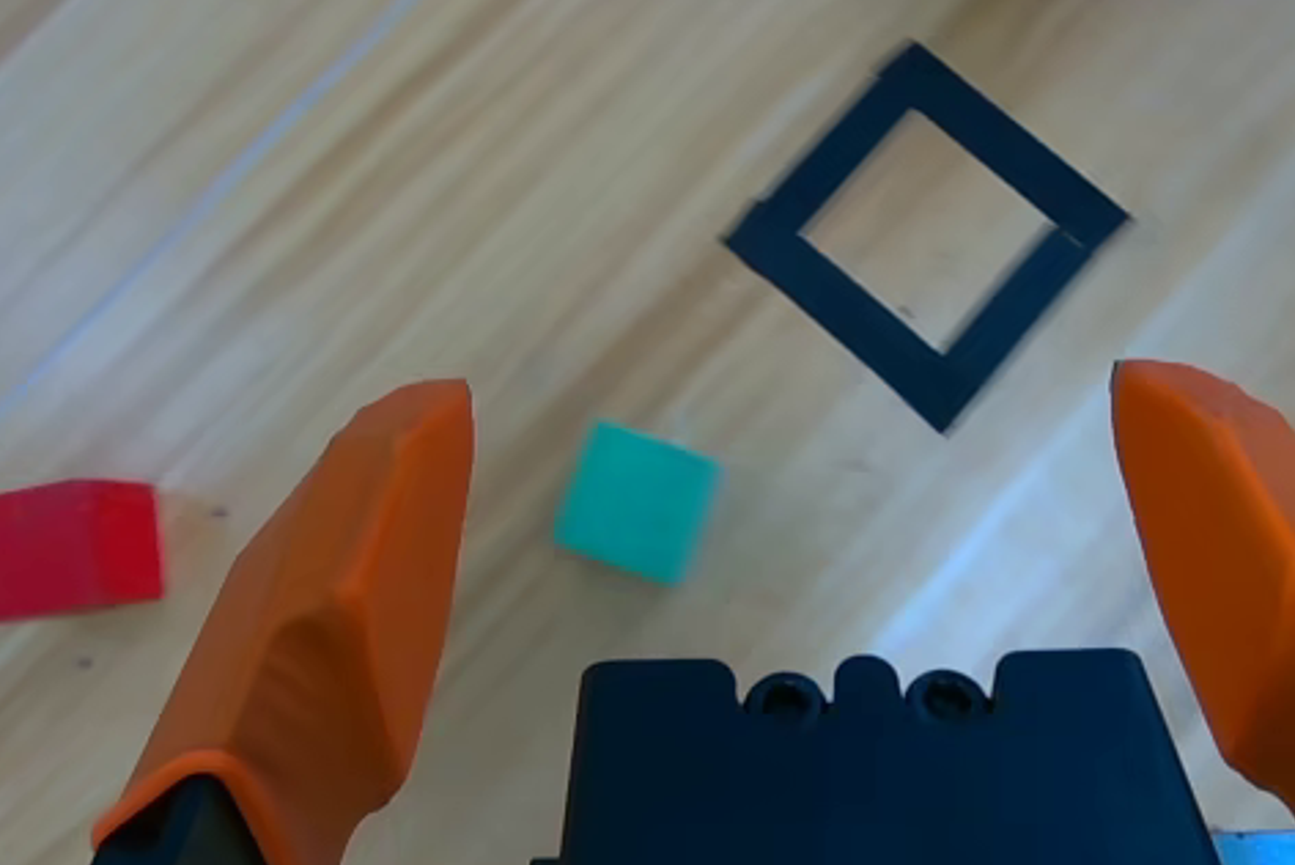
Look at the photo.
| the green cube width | 1.6in. |
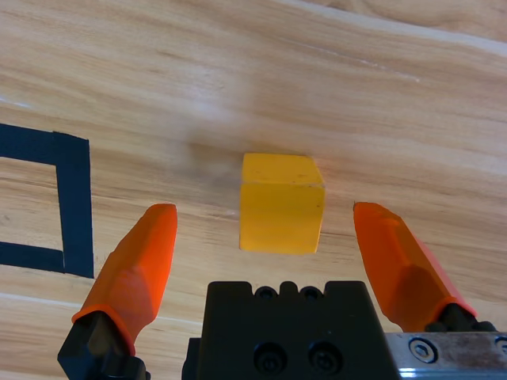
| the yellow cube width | 1.5in. |
